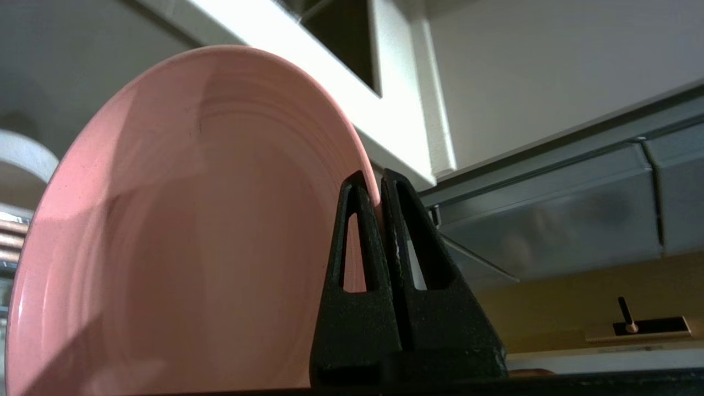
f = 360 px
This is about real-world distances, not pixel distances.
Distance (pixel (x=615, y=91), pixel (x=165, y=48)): 66 cm
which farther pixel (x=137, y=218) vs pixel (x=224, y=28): pixel (x=224, y=28)
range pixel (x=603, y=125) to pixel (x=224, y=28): 57 cm
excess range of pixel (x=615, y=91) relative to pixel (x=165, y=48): 14 cm
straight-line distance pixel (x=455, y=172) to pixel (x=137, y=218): 58 cm
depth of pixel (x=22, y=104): 51 cm
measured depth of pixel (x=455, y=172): 67 cm
